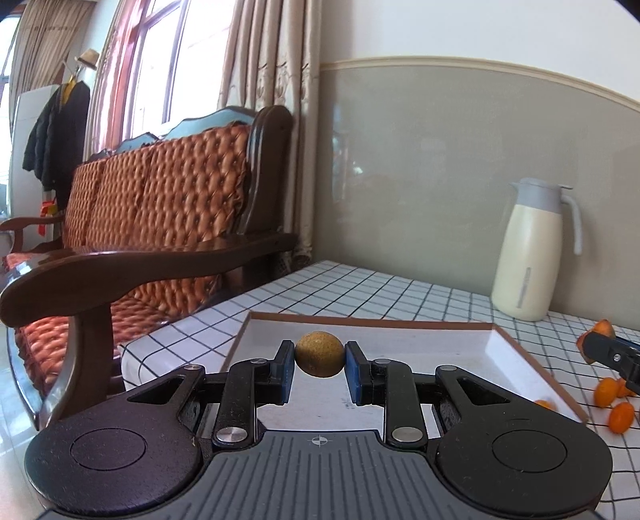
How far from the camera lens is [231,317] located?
0.43 m

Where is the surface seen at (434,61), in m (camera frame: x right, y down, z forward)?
(0.287, -0.542, 0.565)

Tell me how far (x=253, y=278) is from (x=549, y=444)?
26.86 inches

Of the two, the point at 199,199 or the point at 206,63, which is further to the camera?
the point at 206,63

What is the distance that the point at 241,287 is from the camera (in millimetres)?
668

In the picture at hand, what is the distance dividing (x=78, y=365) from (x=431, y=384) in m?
0.48

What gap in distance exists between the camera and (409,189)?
687 millimetres

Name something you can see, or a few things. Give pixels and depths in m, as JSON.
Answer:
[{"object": "small round brownish fruit", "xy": [319, 353], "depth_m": 0.131}]

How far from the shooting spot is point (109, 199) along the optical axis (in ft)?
3.32

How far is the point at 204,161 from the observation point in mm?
728

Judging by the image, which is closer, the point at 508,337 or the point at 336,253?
the point at 508,337

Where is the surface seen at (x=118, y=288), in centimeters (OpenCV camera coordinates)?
(-28.6, 1.6, 35.5)

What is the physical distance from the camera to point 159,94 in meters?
1.26

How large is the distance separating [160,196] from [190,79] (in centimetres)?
76.2

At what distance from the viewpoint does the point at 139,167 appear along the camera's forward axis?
91.2cm

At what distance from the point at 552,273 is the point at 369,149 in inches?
20.67

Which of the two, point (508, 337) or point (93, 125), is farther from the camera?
point (93, 125)

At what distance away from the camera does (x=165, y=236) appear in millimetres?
779
